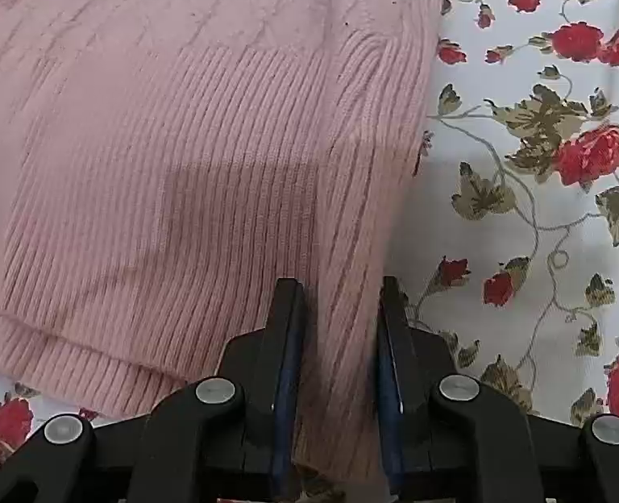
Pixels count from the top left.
Please tell me the depth of point (338,128) as seen from the camera. No need to be exact. Don't use digits.
=> Twelve centimetres.
Measure point (262,219) to point (43,189), straight line. No need to be exact. Don't use digits.
=> Eight centimetres.
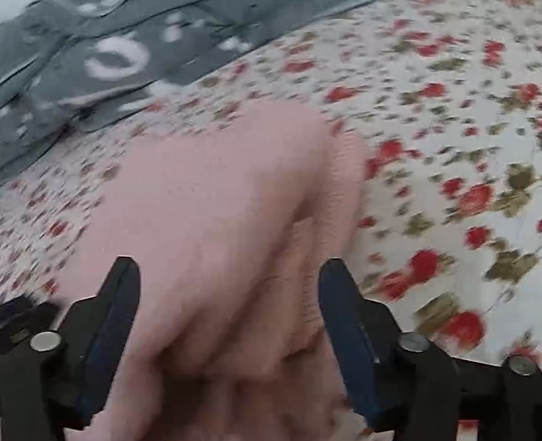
Please tell me the depth of point (259,393) as seen from the camera. No need to be exact. Don't use digits.
=> Seventeen centimetres.
Measure point (259,393) to point (511,341), straight line. No need to be exact. Don't use digits.
=> Twelve centimetres.
